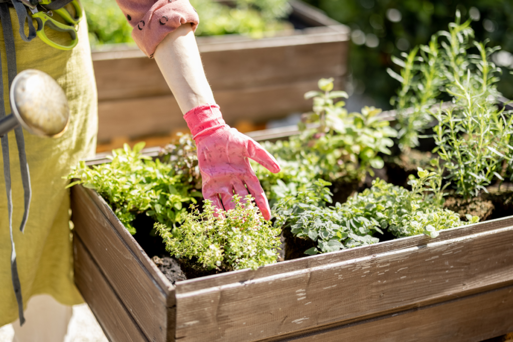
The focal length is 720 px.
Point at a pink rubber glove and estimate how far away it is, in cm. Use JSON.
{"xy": [228, 159], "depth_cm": 123.7}
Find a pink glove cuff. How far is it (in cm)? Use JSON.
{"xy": [205, 120], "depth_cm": 121.2}
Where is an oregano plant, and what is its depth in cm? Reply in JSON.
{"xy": [139, 187], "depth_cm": 132.1}
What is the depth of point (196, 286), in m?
1.059
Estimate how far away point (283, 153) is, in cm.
152.4
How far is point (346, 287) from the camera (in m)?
1.148
